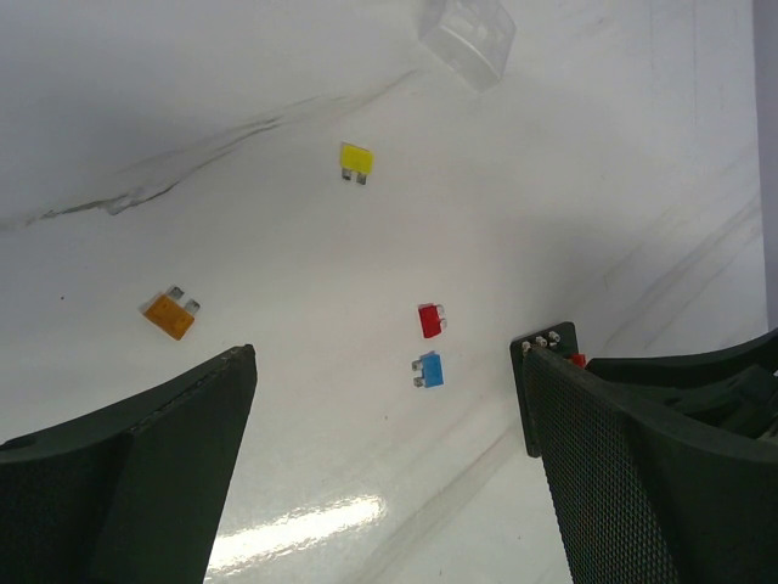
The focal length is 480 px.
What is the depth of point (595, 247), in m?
0.398
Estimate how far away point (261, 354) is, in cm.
23.8
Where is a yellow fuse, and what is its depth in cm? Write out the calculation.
Location: (355, 158)
Edge pixels: (341, 160), (371, 169)
Size in pixels = √((371 - 341)² + (169 - 160)²) = 31 px
True size ≈ 1.9 cm
Distance from the camera = focal length × true size / size in pixels = 480 × 1.9 / 31 = 29.4 cm
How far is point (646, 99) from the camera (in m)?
0.456
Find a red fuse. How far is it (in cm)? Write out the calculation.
Location: (430, 313)
Edge pixels: (429, 304), (436, 335)
Size in pixels = √((436 - 429)² + (335 - 304)²) = 32 px
True size ≈ 2.0 cm
Distance from the camera = focal length × true size / size in pixels = 480 × 2.0 / 32 = 30.0 cm
